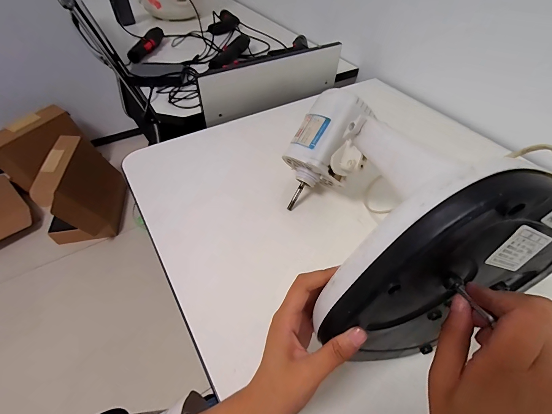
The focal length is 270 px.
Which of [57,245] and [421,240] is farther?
[57,245]

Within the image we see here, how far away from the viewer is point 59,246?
1.189 m

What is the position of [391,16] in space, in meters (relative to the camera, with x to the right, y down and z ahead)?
(0.302, -0.495, 0.715)

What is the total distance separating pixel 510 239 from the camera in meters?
0.187

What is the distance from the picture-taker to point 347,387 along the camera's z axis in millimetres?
292

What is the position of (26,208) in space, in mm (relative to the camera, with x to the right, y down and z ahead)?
(-1041, 6, 1144)

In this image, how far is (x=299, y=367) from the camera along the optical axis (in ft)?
0.702

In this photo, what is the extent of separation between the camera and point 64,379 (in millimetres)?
1229

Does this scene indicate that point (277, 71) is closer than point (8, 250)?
Yes

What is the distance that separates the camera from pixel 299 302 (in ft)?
0.767

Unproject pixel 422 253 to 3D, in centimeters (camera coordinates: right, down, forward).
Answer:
(9.3, 3.0, 17.4)

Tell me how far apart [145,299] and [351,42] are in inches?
57.28

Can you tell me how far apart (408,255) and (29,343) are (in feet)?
5.310

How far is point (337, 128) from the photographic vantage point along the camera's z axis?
15.52 inches

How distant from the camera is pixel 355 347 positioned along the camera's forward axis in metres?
0.213

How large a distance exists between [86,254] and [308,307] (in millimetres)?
1308

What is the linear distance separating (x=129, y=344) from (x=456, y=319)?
156.9cm

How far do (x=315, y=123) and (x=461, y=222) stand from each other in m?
0.290

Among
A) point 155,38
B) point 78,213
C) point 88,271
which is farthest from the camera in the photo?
point 88,271

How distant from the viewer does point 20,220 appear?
115.7cm

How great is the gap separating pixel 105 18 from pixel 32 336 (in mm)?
1321

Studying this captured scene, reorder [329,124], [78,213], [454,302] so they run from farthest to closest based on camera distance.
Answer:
[78,213], [329,124], [454,302]

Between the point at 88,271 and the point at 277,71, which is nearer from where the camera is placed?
the point at 277,71
